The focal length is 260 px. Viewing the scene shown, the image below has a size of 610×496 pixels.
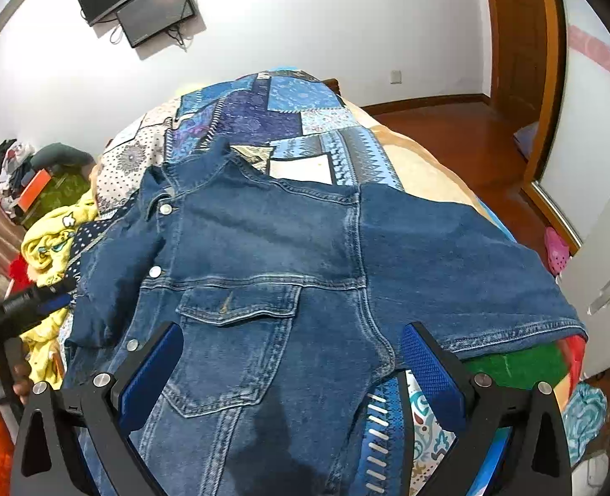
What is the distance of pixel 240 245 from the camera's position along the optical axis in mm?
296

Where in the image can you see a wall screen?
[147, 5]

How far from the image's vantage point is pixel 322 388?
0.157 meters

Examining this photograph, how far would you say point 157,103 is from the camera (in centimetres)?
119.3

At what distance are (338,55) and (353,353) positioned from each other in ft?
5.334

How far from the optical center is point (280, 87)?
639mm

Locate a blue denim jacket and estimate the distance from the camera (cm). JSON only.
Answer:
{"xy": [265, 244], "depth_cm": 29.0}

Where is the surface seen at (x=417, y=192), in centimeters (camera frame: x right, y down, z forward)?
(13.6, -6.7, 28.8)

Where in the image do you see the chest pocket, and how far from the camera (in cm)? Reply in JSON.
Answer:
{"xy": [231, 344], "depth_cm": 20.9}

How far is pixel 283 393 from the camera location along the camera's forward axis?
0.520 ft

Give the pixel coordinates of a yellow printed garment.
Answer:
[50,236]

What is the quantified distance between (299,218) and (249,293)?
4.00 inches

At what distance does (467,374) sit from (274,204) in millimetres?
286

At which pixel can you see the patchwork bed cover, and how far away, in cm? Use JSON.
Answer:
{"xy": [281, 109], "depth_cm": 58.9}

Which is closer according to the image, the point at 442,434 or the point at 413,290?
the point at 442,434

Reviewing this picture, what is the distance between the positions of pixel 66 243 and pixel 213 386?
590 millimetres

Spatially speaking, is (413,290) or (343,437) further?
(413,290)

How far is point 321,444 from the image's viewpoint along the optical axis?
0.413 feet

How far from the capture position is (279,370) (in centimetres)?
17.9

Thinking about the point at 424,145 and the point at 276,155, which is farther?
the point at 424,145

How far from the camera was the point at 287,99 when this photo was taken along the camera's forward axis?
61.8cm

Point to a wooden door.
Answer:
(520,51)

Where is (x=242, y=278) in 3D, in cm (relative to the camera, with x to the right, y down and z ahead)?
(-6.6, 3.3, 26.7)
